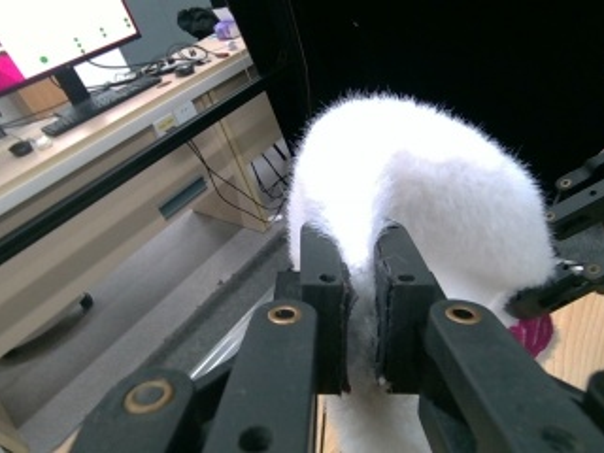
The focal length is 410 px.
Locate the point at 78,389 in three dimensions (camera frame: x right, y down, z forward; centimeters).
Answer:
(-76.9, 56.2, 141.0)

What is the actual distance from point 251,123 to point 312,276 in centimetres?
167.0

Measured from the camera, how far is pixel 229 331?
142.4 cm

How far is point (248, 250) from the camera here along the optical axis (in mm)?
1750

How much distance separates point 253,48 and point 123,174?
0.603 meters

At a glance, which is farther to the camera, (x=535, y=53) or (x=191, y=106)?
(x=191, y=106)

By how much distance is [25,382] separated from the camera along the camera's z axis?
1513mm

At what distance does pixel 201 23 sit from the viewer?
1917 mm

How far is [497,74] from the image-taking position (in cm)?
103.6

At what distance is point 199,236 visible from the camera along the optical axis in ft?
6.383

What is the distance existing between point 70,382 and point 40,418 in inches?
5.21

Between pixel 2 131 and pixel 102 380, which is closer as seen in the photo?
pixel 102 380

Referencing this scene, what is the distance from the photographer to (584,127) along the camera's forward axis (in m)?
1.032

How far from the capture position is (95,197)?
3.139 feet

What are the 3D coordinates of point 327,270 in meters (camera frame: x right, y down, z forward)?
(0.005, 0.009, 0.084)

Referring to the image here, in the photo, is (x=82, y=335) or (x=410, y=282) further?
(x=82, y=335)

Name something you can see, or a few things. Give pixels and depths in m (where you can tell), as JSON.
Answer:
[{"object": "hat", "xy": [418, 189]}, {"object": "monitor", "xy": [29, 36], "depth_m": 1.338}]

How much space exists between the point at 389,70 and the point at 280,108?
0.423m
